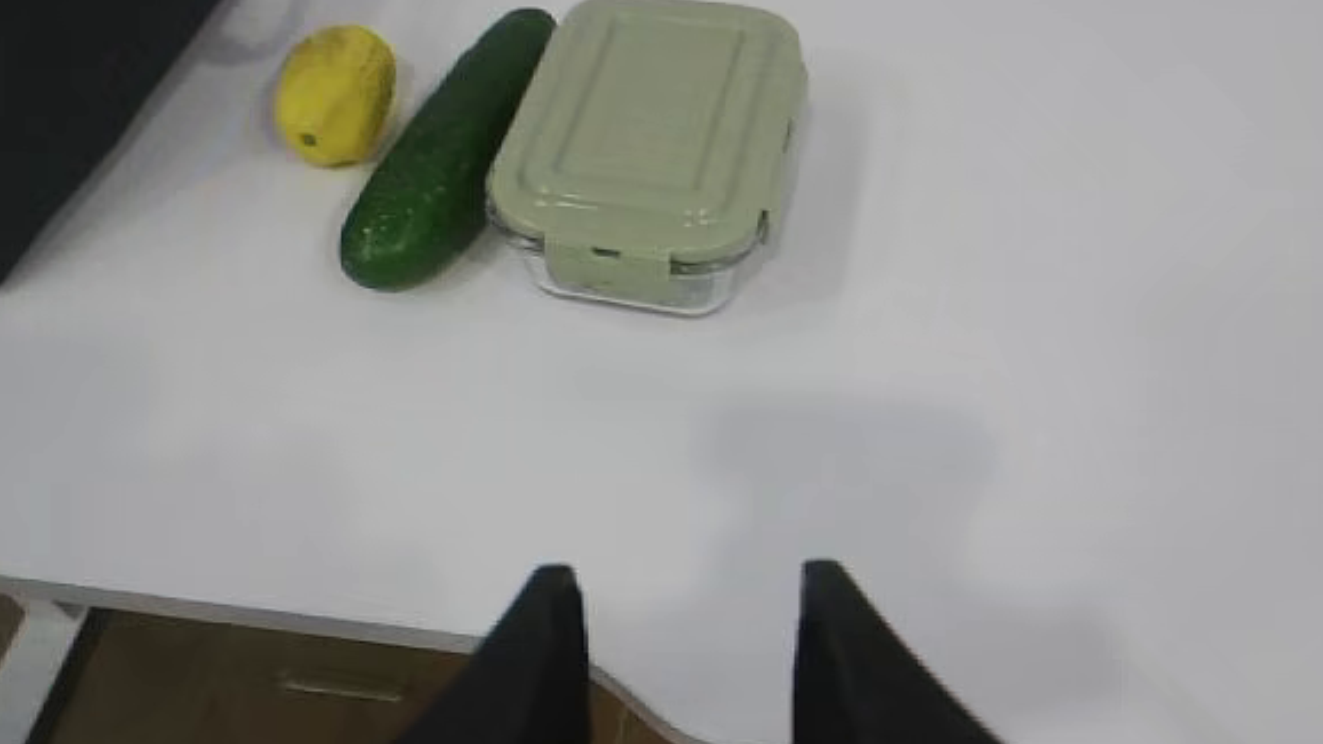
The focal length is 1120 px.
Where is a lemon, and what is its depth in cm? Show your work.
Position in the image: (335, 97)
Edges: (334, 26), (334, 165)
Size in the image = 165 - 26 = 139 px
Actual size ≈ 5.9 cm
Depth = focal length × actual size / size in the image = 1120 × 5.9 / 139 = 47.5 cm
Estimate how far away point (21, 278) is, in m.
0.461
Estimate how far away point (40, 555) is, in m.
0.389
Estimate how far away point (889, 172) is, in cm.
48.3
